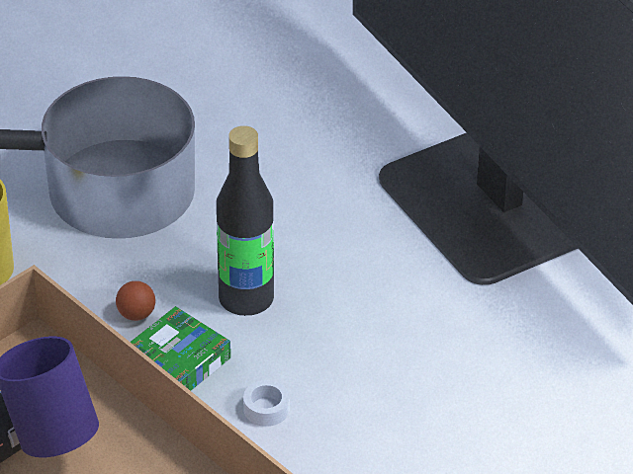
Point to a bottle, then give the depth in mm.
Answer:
(244, 230), 2518 mm

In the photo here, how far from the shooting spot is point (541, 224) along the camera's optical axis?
269.8 centimetres

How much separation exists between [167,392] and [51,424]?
0.149 m

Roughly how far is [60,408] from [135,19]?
764 millimetres

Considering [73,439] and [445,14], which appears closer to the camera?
[73,439]

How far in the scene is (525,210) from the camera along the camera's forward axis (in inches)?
106.85

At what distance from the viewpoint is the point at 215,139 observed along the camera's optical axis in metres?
2.813

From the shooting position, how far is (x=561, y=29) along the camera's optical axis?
7.983 feet

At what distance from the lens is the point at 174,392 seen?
2440 millimetres

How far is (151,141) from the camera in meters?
2.799

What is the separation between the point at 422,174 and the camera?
2.757 metres

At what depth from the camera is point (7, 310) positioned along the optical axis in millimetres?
2553

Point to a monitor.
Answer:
(520, 130)

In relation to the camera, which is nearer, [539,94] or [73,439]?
[73,439]

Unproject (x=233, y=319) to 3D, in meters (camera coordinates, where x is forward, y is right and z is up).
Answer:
(2.601, -0.089, -0.089)

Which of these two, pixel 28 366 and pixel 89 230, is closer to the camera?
pixel 28 366

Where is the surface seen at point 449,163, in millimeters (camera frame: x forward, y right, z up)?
(2771, 152, 84)

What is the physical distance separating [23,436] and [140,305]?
256 millimetres

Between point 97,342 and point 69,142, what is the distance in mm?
338
